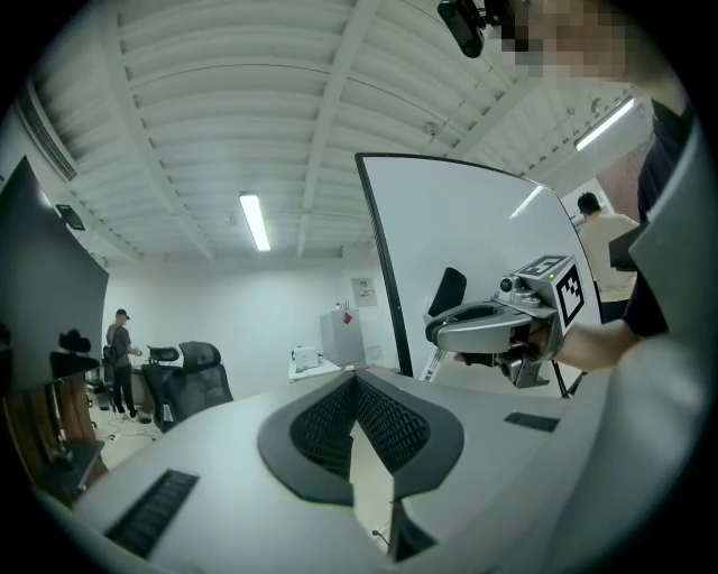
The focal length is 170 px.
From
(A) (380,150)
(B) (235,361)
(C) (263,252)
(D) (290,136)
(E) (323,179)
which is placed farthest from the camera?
(C) (263,252)

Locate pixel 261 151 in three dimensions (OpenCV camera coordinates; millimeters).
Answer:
(-905, -1299, 1296)

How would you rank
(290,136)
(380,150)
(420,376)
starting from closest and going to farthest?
(420,376) → (290,136) → (380,150)

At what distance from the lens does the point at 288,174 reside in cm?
164.8

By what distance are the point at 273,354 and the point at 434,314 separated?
118.68 inches

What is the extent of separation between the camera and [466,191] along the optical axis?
0.431 m

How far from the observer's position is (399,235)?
0.364 metres

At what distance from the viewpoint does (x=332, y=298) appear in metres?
3.250

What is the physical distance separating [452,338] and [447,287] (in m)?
0.184

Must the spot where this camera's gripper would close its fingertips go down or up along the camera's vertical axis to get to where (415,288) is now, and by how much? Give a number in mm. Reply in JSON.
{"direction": "up", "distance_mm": 42}

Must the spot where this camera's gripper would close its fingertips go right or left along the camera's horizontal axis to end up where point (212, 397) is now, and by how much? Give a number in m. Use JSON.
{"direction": "left", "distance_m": 0.829}

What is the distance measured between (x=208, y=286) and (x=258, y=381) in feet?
6.285

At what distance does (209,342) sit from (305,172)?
9.955ft

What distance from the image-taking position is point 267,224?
2.423m

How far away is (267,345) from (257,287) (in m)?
1.054

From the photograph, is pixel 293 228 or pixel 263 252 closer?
pixel 293 228

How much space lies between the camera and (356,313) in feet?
9.200

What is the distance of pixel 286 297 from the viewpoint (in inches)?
116.40

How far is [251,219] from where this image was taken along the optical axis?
165.1 cm

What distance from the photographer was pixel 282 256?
3151 millimetres

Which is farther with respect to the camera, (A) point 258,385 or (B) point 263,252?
(B) point 263,252

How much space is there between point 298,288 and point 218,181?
7.023 feet

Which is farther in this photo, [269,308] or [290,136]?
[269,308]

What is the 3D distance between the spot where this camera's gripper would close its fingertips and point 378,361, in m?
3.294

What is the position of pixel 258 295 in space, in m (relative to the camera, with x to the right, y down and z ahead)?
(-1.705, 0.220, 2.796)

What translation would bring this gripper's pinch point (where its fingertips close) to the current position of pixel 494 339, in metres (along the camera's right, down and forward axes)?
(0.122, -0.001, 0.016)

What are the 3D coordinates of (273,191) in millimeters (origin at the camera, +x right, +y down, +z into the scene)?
(-997, -1144, 1829)
